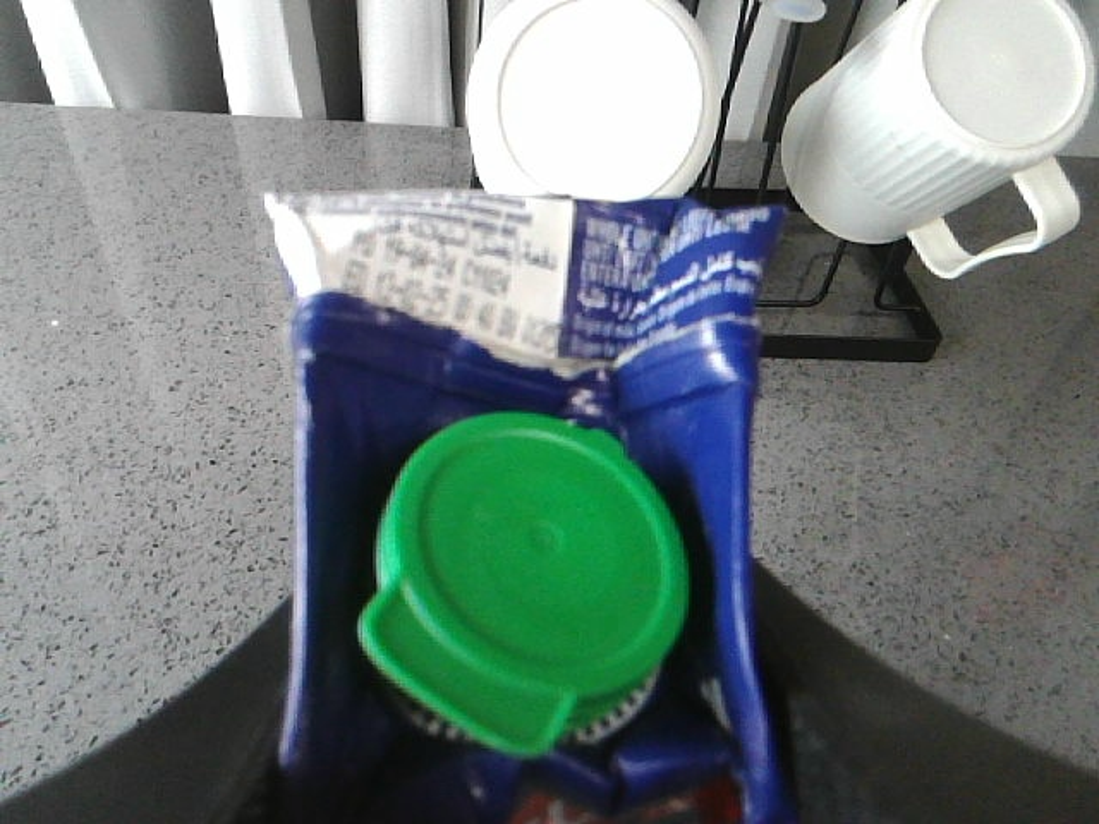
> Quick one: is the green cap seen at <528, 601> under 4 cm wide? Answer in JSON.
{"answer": true}
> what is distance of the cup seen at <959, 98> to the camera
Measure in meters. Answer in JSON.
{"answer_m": 0.299}
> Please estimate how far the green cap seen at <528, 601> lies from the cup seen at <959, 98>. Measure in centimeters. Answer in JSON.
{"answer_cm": 28.9}
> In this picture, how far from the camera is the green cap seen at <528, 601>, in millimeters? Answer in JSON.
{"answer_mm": 80}
